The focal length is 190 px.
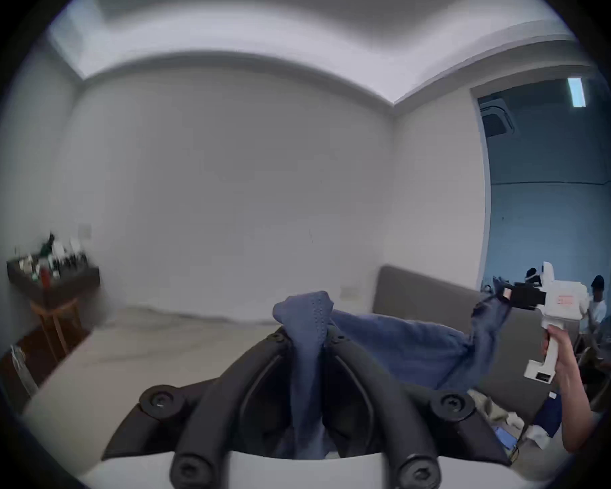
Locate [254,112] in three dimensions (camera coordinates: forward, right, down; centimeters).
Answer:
(112.4, -36.6, -94.6)

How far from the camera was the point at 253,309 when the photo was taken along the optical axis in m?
1.247

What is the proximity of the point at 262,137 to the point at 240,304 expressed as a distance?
1.161m

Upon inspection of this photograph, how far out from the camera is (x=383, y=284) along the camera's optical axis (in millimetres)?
1459

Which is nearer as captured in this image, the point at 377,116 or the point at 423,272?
the point at 423,272

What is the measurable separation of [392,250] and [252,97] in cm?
163.4

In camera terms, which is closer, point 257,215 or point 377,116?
point 257,215

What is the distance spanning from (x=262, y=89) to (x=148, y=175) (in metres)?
1.034

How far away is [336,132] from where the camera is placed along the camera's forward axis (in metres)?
1.315

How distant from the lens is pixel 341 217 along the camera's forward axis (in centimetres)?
138.7

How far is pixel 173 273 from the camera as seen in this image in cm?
106.8

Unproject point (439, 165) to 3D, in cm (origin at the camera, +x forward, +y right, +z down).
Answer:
(103.8, 92.8, -54.9)

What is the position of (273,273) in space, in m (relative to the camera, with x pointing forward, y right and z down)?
(1.273, -0.215, 0.199)

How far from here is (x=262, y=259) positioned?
4.080ft

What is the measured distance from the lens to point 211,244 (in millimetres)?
1136

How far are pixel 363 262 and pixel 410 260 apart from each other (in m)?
0.380

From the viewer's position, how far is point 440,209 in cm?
104.9

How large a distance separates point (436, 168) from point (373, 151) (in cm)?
55.8

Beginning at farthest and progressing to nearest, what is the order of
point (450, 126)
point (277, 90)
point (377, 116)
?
point (377, 116), point (277, 90), point (450, 126)

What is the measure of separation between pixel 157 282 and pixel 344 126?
5.951 ft

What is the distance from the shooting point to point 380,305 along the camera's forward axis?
4.760ft

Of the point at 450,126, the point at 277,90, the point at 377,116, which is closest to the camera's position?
the point at 450,126
